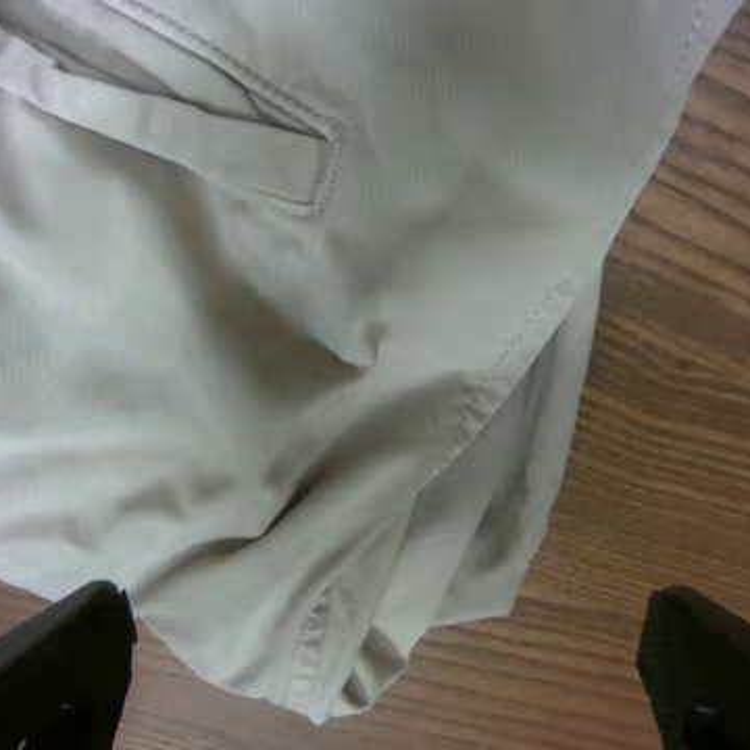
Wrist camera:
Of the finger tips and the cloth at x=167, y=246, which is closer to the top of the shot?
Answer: The cloth at x=167, y=246
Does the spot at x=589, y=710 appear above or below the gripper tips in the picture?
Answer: Below
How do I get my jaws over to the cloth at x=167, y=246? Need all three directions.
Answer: Left by 55 millimetres, up by 30 millimetres, forward by 94 millimetres
